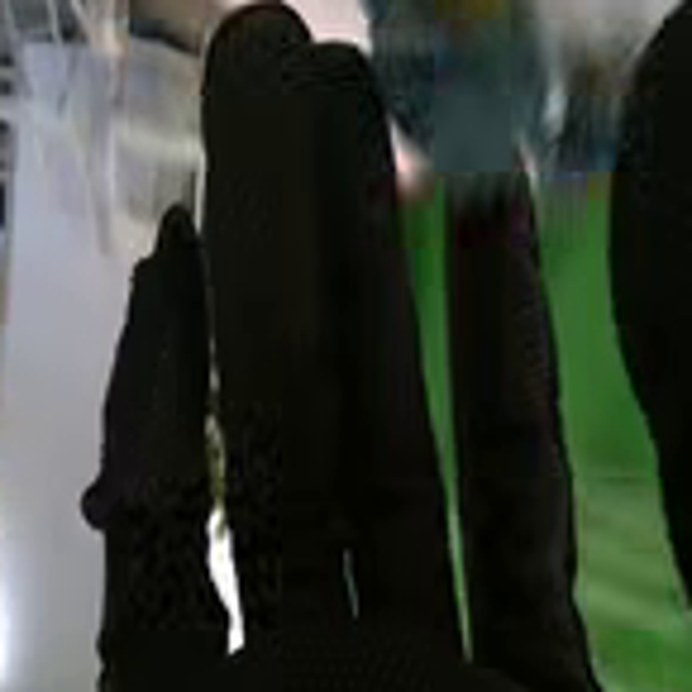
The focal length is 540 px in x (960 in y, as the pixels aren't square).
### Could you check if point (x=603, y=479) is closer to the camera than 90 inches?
Yes.

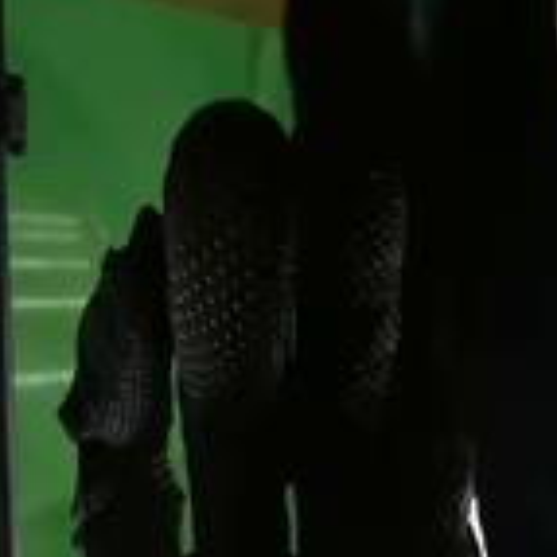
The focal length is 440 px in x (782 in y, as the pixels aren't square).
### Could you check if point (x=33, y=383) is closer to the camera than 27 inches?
No.

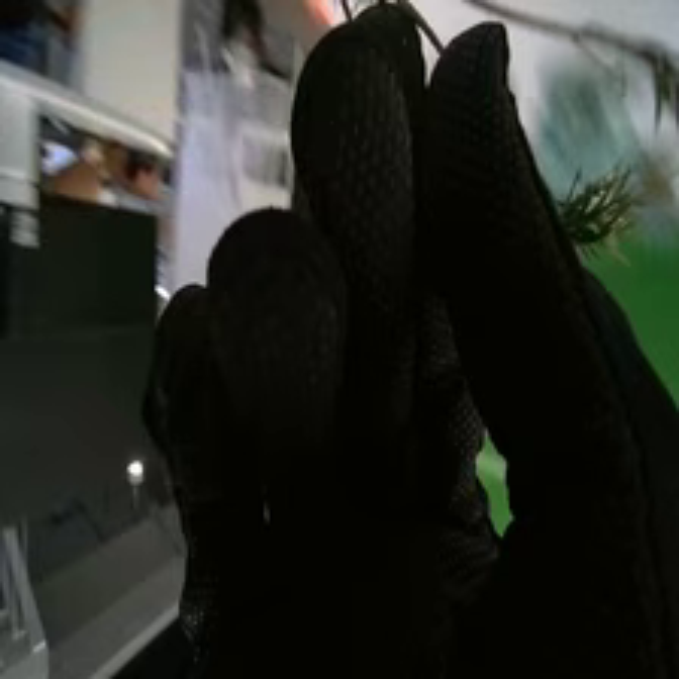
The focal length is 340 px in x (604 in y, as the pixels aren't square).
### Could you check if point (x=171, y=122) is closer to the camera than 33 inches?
No.

